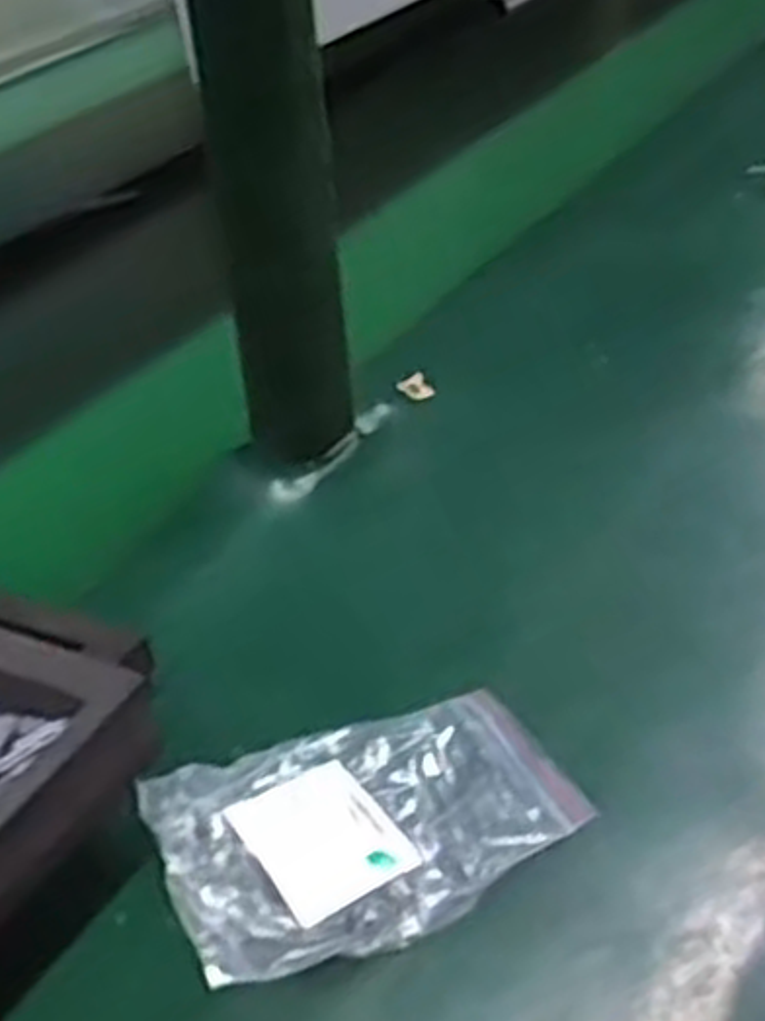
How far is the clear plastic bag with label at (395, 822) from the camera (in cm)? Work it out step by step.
Opposite edges: (170, 903), (587, 798)
Real span ≈ 16.6 cm
Span in the image = sqrt((587 - 170)^2 + (903 - 798)^2) = 430 px
Focal length ≈ 1360 px
Depth = focal length * real span / span in the image = 1360 * 16.6 / 430 = 52.5 cm
